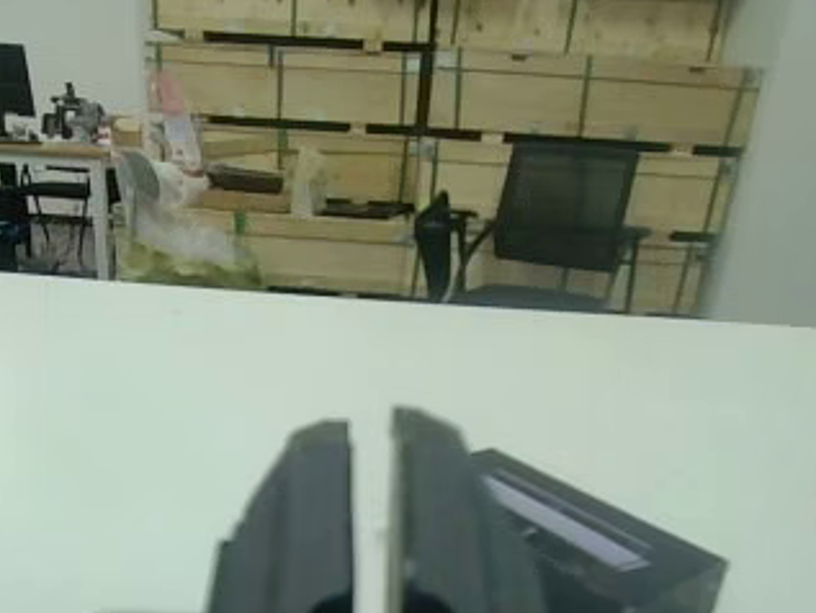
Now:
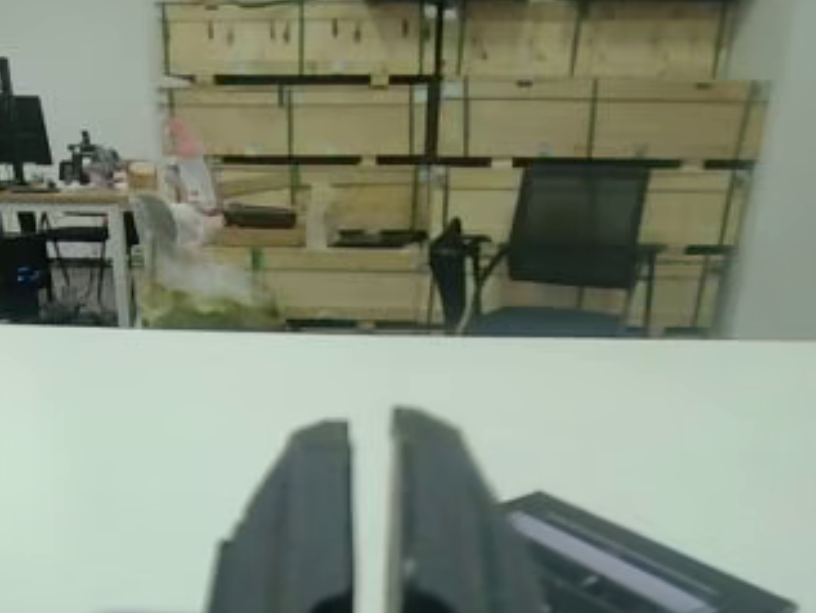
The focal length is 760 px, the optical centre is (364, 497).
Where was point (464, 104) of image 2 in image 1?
[457, 75]
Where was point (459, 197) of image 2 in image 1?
[448, 170]
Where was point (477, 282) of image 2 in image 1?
[462, 257]
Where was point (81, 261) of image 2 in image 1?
[61, 218]
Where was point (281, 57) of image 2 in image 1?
[273, 17]
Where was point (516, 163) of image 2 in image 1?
[506, 138]
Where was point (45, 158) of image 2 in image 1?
[27, 109]
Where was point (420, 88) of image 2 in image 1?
[413, 57]
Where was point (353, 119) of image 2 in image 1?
[344, 85]
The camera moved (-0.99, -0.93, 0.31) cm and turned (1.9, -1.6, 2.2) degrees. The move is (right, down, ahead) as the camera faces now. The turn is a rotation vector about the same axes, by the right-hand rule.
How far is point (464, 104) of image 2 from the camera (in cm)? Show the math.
In image 1: (457, 75)
Lens distortion: small
Corrected for the turn = (457, 75) rotated by (-1.9, 1.6, -2.2) degrees = (461, 102)
Disparity in x = 461 - 464 = -3 px, too small to triangulate
Depth ≈ 270.8 cm
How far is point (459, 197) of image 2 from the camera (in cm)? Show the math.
In image 1: (448, 170)
Lens distortion: small
Corrected for the turn = (448, 170) rotated by (-1.9, 1.6, -2.2) degrees = (456, 195)
Disparity in x = 456 - 459 = -3 px, too small to triangulate
Depth ≈ 270.1 cm
